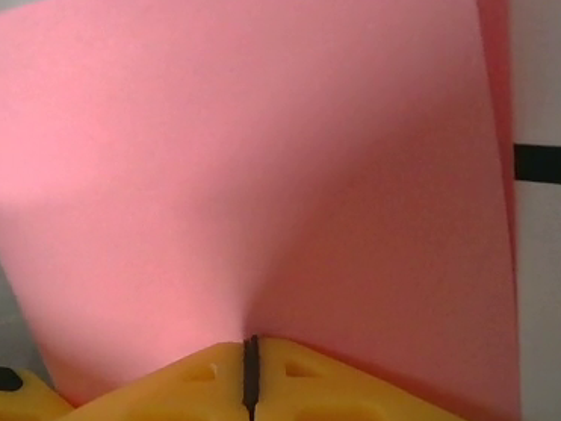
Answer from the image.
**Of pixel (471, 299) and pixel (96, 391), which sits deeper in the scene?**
Pixel (96, 391)

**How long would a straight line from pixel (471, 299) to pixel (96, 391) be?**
3.4 inches

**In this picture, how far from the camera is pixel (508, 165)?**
2.7 inches

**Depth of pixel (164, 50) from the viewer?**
3.4 inches

